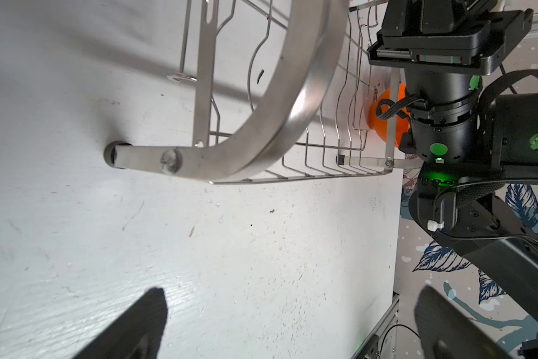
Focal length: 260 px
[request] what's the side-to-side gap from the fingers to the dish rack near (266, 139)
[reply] Left by 6 millimeters
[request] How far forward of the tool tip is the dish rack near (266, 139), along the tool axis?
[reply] 6 millimeters
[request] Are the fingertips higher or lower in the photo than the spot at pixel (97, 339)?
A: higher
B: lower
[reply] A
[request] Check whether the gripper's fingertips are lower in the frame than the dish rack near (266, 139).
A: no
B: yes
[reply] B
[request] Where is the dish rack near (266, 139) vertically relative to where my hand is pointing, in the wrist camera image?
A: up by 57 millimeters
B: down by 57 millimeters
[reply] A
